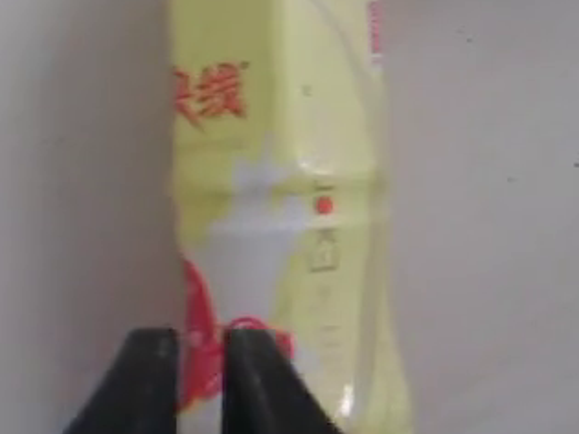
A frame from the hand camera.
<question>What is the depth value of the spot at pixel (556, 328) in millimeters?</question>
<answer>About 293 mm.</answer>
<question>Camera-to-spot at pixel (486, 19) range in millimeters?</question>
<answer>About 294 mm.</answer>
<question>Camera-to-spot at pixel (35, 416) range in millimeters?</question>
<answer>About 294 mm.</answer>
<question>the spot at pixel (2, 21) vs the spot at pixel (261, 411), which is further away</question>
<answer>The spot at pixel (2, 21).</answer>
